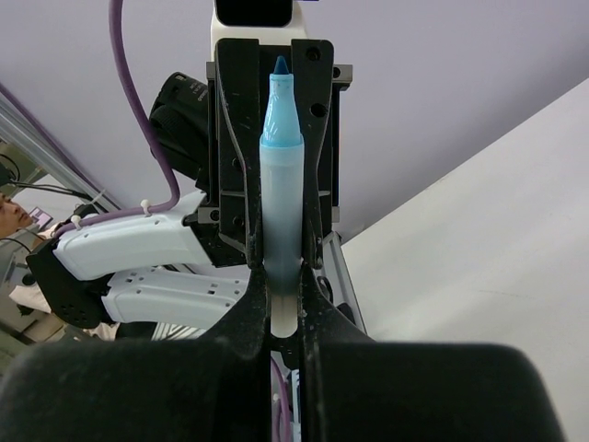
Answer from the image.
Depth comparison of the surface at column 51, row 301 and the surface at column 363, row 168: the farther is the surface at column 363, row 168.
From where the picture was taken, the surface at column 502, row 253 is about 0.434 metres away.
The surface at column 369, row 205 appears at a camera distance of 0.723 metres.
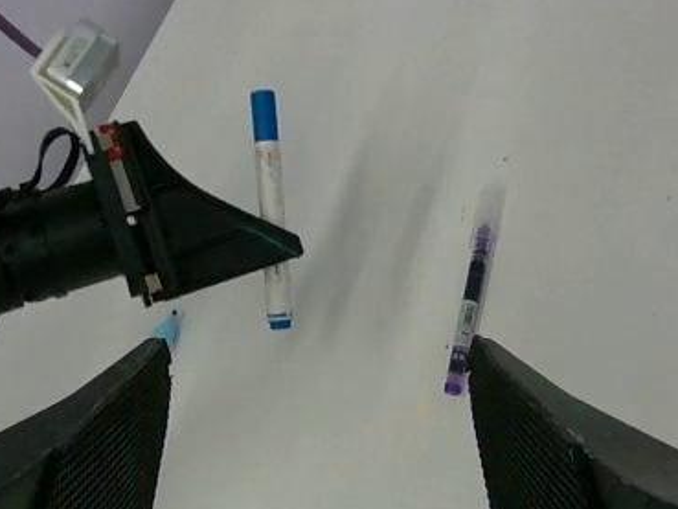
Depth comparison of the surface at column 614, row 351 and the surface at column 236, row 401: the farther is the surface at column 236, row 401.
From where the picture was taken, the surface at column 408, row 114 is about 0.561 metres away.
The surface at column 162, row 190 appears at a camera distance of 0.381 metres.
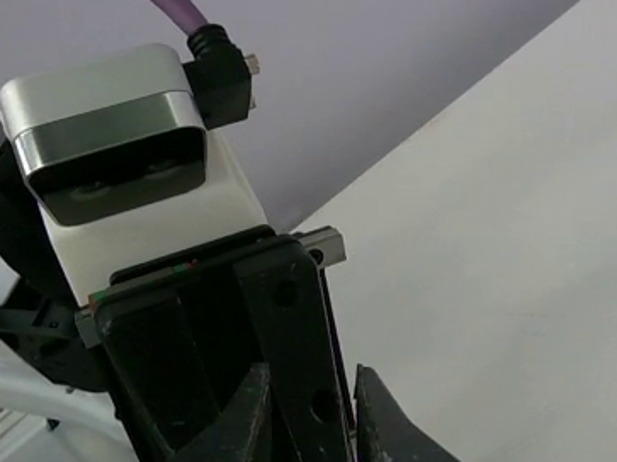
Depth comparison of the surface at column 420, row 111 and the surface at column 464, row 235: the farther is the surface at column 420, row 111.
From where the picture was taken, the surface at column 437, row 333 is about 0.490 metres away.
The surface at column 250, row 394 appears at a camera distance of 0.126 metres.
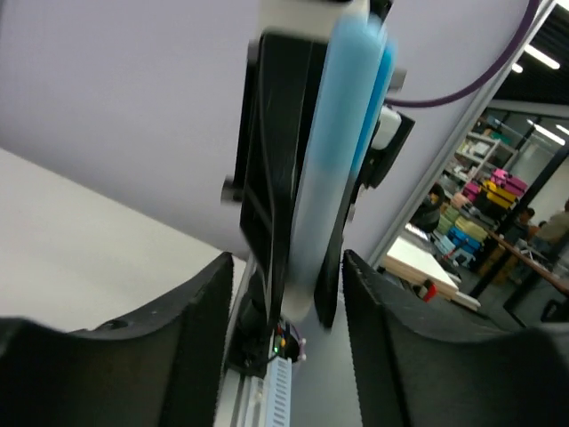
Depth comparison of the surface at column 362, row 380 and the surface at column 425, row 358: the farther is the surface at column 362, row 380.
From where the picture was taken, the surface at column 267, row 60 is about 0.152 metres away.
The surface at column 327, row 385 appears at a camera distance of 0.622 metres.
